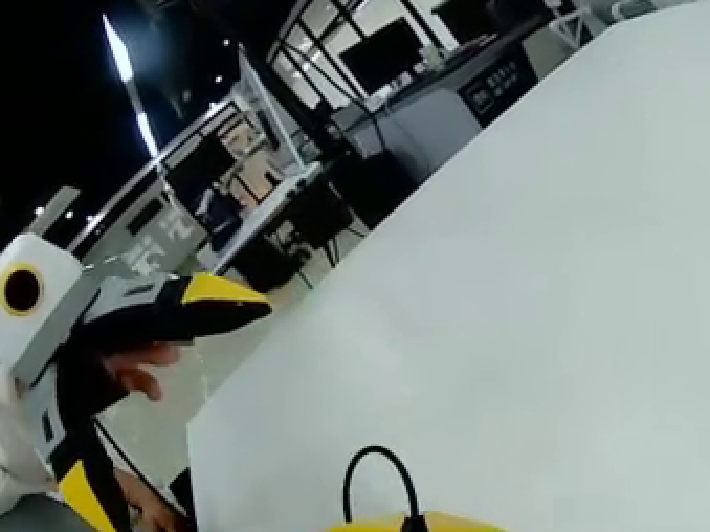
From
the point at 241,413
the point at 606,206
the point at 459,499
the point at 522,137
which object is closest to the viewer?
the point at 459,499

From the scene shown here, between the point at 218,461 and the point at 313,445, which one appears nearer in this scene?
the point at 313,445

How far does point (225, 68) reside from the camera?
4734 millimetres

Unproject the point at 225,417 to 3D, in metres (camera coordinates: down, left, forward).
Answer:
(0.169, 0.151, 0.470)

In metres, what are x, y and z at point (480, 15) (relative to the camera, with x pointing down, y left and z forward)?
(-1.888, -0.871, 2.831)

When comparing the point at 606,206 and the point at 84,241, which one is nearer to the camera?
the point at 606,206

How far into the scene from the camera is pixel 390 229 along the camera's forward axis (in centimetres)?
58.8

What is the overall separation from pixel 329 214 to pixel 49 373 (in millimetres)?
3510

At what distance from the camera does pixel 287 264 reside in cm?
399.8

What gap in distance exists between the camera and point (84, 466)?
16.4 centimetres

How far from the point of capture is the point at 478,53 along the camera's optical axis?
1.957 metres

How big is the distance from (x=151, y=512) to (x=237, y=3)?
181.95 inches

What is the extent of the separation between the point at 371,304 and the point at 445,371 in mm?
167

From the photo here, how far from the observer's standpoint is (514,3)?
6.841 feet

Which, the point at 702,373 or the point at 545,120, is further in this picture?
the point at 545,120

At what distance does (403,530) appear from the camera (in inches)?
3.36

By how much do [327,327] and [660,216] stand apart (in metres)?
0.337

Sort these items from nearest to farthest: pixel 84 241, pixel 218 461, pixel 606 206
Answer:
pixel 606 206 → pixel 218 461 → pixel 84 241

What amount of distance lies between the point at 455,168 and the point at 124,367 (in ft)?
1.646

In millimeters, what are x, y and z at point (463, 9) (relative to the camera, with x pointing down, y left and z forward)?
(-2006, -775, 2944)

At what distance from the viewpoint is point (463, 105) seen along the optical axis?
1.973m

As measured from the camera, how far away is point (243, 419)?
0.432m

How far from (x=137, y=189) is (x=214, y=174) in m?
1.910
